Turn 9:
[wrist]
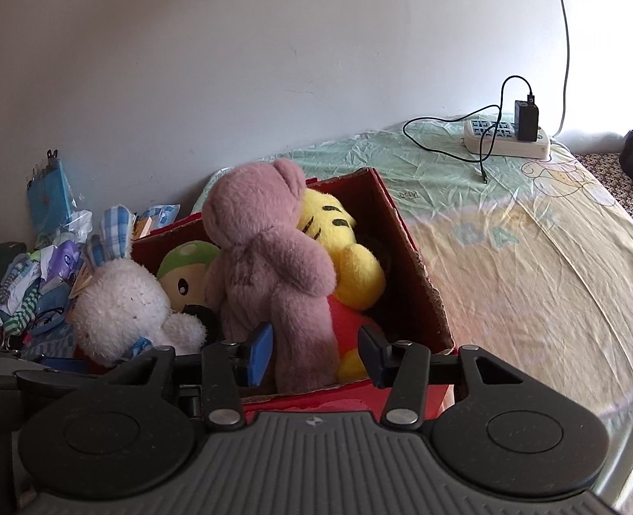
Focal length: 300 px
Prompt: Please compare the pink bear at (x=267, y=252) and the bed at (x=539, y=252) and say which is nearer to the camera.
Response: the pink bear

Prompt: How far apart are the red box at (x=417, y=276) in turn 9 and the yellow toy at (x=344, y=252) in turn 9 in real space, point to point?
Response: 48 millimetres

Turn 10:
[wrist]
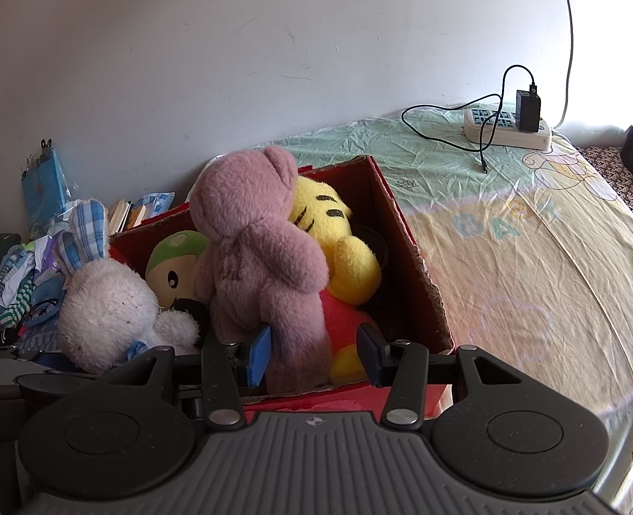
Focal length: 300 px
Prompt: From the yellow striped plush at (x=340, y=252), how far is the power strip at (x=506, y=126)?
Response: 444 millimetres

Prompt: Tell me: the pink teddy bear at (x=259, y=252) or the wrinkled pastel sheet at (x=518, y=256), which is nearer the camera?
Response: the pink teddy bear

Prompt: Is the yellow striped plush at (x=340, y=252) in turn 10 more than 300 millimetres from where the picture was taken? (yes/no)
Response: no

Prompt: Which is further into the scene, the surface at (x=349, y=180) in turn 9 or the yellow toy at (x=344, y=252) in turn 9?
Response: the surface at (x=349, y=180) in turn 9

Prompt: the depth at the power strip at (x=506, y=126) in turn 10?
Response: 407 millimetres

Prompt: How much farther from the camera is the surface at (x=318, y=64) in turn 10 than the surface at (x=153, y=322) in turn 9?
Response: 345 millimetres

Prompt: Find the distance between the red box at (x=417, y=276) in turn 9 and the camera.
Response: 174 millimetres

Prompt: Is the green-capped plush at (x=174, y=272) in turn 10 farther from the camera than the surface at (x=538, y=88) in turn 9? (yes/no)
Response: no

